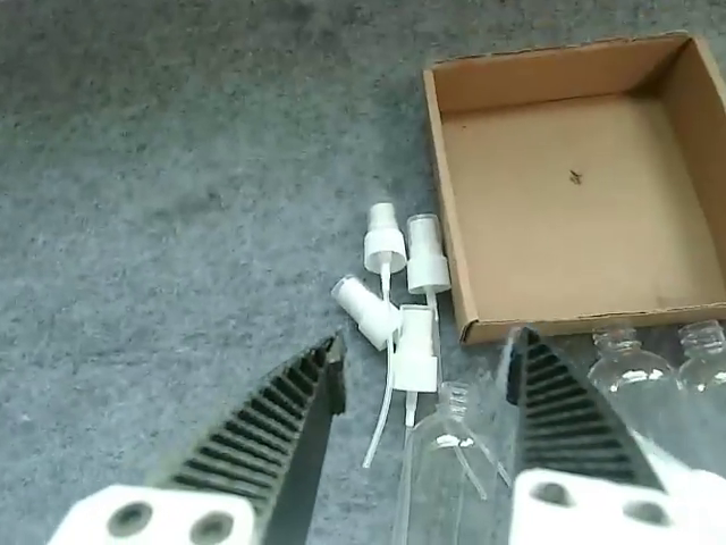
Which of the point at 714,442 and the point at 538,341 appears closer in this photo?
the point at 538,341

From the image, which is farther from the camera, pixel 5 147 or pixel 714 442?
pixel 5 147

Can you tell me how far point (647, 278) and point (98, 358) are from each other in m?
0.299

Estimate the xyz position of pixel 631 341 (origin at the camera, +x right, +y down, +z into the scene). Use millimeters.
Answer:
(126, 32, 242)

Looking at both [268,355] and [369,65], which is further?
[369,65]

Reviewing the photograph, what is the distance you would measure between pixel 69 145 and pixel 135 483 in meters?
0.216

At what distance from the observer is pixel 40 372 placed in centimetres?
28.0

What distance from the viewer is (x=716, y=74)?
0.270 metres

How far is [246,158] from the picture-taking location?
32.1cm

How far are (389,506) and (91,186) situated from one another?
0.257 meters

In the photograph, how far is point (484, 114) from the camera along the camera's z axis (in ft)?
1.042

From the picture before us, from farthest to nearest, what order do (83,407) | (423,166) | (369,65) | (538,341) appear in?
(369,65)
(423,166)
(83,407)
(538,341)

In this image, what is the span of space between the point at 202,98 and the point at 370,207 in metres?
0.139

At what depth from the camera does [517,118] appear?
31.5 cm

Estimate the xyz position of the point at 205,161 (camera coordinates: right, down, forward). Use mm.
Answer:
(-99, -69, 323)

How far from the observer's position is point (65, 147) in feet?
1.094

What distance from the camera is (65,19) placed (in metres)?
0.374

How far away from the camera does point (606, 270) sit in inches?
10.90

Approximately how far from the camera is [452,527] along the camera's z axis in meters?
0.239

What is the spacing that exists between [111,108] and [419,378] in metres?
0.270

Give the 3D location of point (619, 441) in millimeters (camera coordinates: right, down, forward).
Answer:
(44, 29, 87)

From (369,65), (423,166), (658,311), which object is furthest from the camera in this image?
(369,65)

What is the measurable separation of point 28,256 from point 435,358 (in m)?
0.246
